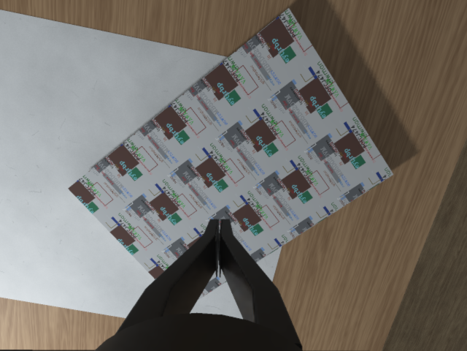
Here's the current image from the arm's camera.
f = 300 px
(1) Say whether the book at pixel (238, 156) is left of the gripper. (yes/no)
Solution: no
(2) Camera-to-book at pixel (238, 156) range? (in cm) Number only.
Solution: 24.4
(3) Vertical offset of the book at pixel (238, 156) w.r.t. gripper axis, end-effector frame. (in cm) Number only. Positive means up.
Solution: 1.9
